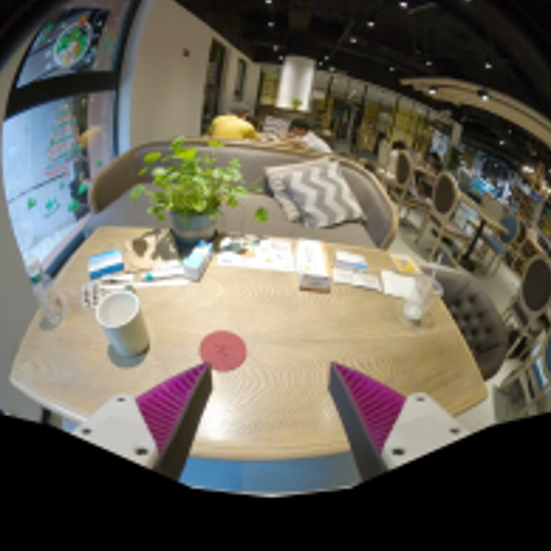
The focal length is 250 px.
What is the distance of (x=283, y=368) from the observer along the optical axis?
0.432 m

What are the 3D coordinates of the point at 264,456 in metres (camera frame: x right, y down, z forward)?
(-0.016, 0.273, 0.298)

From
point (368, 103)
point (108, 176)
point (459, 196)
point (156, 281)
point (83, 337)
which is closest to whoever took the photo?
point (83, 337)

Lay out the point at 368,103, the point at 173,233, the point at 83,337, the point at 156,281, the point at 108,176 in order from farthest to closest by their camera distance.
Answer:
1. the point at 368,103
2. the point at 108,176
3. the point at 173,233
4. the point at 156,281
5. the point at 83,337

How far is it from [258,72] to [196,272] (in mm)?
6135

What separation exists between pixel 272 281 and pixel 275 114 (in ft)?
14.157

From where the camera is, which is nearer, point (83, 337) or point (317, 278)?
point (83, 337)

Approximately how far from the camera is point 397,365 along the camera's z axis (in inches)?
18.11

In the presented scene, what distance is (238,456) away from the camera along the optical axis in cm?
29.3

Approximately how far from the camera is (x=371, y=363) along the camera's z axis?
46.1 cm

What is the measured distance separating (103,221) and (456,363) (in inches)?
61.28

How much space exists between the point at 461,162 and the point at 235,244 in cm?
617.7

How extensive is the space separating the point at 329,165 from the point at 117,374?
4.986ft

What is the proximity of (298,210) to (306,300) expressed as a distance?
91.1 centimetres

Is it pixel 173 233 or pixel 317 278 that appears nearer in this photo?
pixel 317 278

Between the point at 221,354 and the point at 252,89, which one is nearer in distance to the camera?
the point at 221,354

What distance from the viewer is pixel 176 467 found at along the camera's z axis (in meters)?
0.069

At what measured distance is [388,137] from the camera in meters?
5.018

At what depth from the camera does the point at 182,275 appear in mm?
579

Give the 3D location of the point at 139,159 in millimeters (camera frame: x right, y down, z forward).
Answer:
(-907, -776, 1338)

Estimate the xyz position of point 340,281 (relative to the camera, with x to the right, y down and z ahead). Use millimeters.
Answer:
(177, 15, 658)

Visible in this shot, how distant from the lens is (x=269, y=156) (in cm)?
146.3

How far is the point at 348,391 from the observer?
0.370 feet
